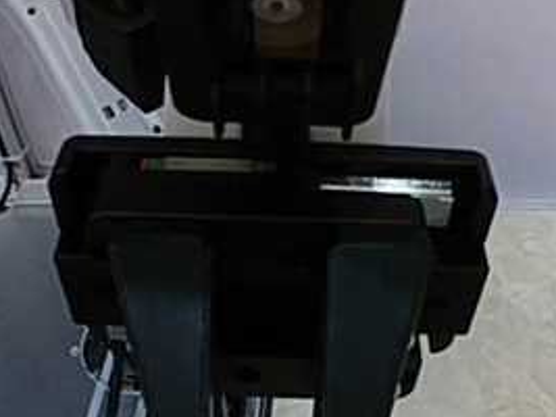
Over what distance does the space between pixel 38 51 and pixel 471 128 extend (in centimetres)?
38.3

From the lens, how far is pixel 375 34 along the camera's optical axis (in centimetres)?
10.0

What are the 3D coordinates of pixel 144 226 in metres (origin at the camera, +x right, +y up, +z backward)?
(-0.027, -0.003, -0.142)

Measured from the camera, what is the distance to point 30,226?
0.67 meters

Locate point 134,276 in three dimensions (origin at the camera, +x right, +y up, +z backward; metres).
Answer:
(-0.028, -0.013, -0.136)

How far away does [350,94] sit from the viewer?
0.11m

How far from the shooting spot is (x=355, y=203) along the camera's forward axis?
0.15m

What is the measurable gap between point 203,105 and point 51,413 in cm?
45.1

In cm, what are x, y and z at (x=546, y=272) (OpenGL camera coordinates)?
(22.0, -5.2, -55.3)

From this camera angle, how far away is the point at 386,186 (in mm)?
156

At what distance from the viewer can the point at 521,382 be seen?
47.9 cm

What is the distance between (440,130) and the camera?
0.63 metres

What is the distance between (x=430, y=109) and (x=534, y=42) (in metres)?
0.11

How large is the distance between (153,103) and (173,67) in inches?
6.07

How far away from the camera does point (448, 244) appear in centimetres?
16.3

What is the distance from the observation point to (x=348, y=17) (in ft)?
0.32

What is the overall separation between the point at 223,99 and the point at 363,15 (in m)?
0.03
